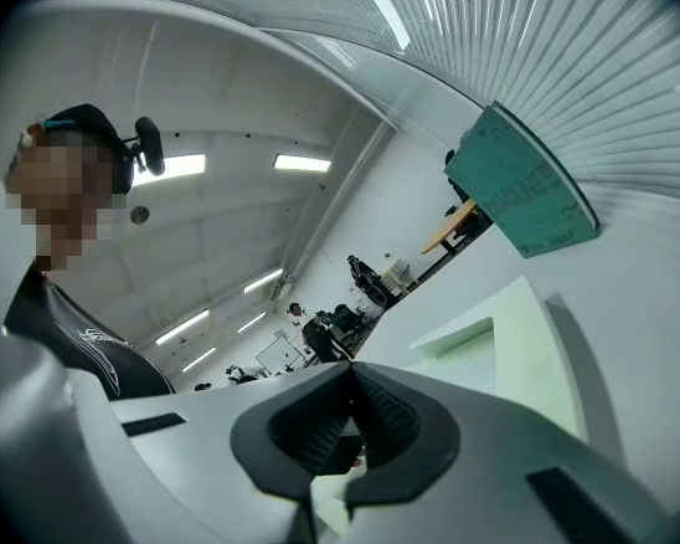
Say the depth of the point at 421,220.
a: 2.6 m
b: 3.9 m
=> b
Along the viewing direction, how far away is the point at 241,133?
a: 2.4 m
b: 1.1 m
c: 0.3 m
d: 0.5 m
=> a
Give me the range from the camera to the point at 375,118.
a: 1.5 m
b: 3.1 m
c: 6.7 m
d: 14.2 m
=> b
